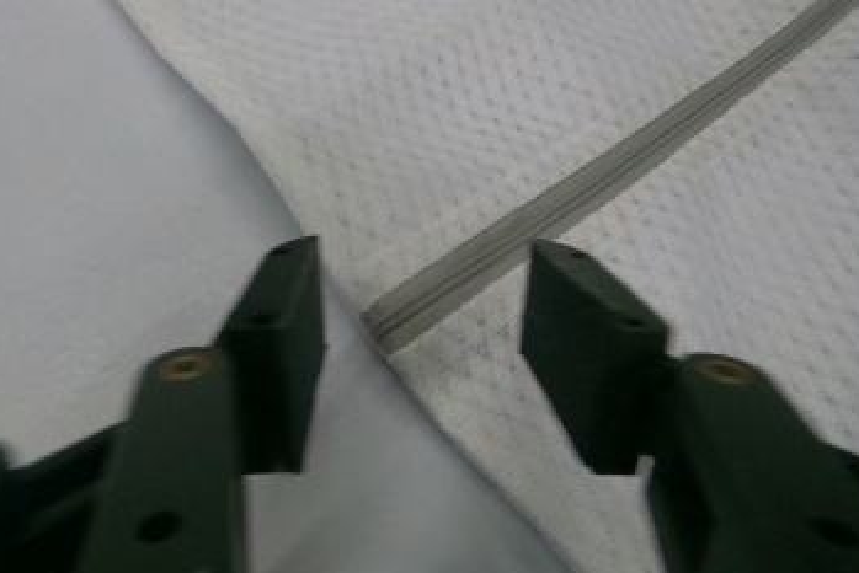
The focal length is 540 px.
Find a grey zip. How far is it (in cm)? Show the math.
Location: (591, 185)
Edge pixels: (606, 152), (630, 186)
Apparent size = √((630 - 606)² + (186 - 152)²) = 42 px
Actual size ≈ 1.3 cm
Distance = focal length · actual size / apparent size = 540 · 1.3 / 42 = 16.7 cm
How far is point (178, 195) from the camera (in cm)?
14.9
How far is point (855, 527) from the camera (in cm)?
5.0
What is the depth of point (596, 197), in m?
0.155
